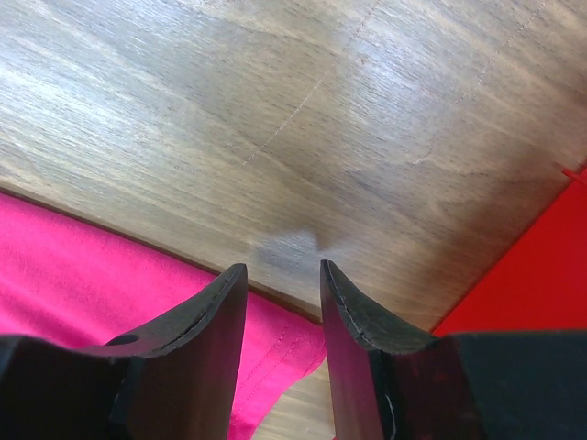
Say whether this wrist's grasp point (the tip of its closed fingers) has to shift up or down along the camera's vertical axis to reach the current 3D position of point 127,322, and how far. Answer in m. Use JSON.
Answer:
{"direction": "down", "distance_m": 0.030}

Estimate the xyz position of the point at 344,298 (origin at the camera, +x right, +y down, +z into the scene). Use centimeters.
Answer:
(1.4, 2.1, 10.2)

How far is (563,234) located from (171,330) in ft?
0.46

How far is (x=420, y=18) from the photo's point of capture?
118mm

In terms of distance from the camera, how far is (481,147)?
5.48 inches

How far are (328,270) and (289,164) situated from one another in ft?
0.15

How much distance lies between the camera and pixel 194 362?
0.07 m

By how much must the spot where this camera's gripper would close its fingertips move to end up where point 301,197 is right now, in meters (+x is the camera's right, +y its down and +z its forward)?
(0.008, -0.030, 0.000)

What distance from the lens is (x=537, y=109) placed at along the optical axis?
13.2 cm

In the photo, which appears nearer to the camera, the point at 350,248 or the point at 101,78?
the point at 101,78

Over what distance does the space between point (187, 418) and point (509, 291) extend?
0.13 m

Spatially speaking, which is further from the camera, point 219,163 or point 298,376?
point 298,376

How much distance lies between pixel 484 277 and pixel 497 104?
3.05 inches

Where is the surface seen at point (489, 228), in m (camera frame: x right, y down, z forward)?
(0.085, 0.003, 0.157)

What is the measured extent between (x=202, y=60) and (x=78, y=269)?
10.8 centimetres

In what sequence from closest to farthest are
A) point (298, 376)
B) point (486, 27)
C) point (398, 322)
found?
point (398, 322) < point (486, 27) < point (298, 376)

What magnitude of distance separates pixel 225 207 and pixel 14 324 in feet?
0.39

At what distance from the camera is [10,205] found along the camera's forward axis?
14.7 centimetres

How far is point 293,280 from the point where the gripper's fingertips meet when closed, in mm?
23

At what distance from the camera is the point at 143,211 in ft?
0.50

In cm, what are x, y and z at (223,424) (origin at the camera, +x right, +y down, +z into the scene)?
(-2.0, 5.6, 10.0)

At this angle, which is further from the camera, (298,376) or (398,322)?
(298,376)

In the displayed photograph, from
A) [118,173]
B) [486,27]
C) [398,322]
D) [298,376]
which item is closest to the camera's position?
[398,322]

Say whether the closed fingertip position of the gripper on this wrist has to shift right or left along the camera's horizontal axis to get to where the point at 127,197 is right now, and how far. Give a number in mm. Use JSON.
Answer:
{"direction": "left", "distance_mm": 64}

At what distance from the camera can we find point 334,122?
0.14 meters

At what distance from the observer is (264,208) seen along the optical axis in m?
0.15

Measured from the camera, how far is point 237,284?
0.12 m
